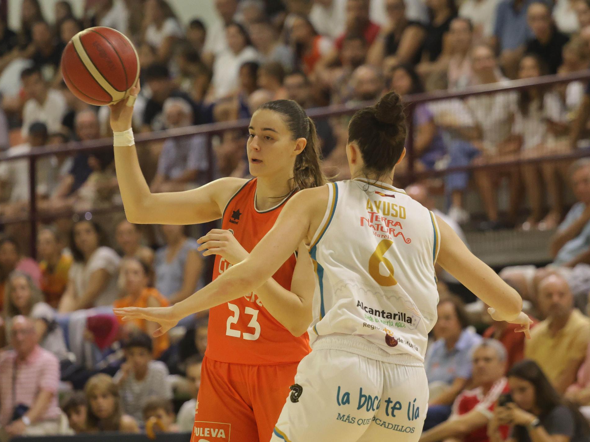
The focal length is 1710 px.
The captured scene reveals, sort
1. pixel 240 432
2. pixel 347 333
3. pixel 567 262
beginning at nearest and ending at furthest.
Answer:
pixel 347 333
pixel 240 432
pixel 567 262

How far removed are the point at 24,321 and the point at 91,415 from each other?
169 cm

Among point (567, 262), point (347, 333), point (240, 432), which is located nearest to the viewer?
point (347, 333)

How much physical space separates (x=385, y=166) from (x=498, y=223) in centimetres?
891

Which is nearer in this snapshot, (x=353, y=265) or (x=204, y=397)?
(x=353, y=265)

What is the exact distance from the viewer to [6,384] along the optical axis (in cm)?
1535

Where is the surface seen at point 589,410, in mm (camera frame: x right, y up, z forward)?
(1947, -1254, 11339)

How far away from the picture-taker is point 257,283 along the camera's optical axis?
5666mm

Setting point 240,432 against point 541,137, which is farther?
point 541,137

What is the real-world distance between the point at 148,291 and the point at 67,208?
3.00 meters

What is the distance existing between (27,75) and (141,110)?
341 centimetres

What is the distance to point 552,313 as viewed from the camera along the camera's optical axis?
40.9 feet

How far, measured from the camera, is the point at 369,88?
16322 millimetres

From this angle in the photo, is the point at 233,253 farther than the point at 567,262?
No

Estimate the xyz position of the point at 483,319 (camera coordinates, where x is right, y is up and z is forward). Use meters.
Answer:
(1.56, -0.82, 14.19)

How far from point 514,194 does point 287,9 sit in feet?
25.1

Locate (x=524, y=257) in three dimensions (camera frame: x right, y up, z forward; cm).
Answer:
(201, -32, 1499)

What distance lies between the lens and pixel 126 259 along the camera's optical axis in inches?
654

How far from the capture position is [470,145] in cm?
1503

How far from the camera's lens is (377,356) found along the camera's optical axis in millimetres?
5626

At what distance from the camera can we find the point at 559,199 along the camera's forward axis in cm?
1441

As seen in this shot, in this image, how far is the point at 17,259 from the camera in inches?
707

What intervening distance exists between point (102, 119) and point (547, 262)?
26.5ft
